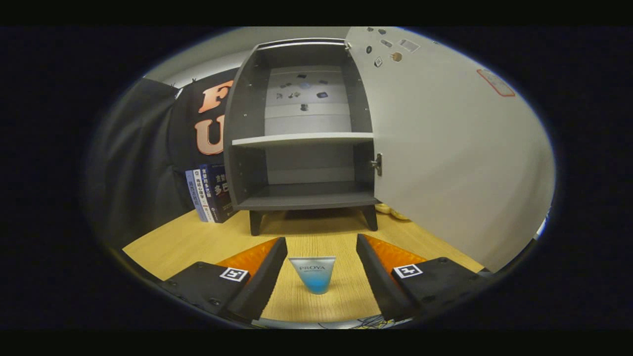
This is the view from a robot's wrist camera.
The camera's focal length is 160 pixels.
How much is the distance from the wooden worktop seen at (198,237) to the point at (377,207)? Give it in centimeters.
64.2

Checking: how far is the point at (318,241) from the point at (251,186)? Give it in centimeters.
30.4

